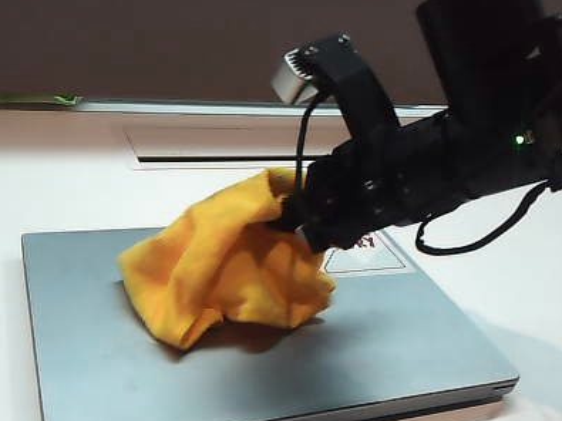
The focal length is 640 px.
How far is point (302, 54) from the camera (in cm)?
39.9
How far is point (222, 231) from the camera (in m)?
0.424
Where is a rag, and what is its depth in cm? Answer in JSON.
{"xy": [221, 275], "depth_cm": 43.4}
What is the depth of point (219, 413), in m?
0.383
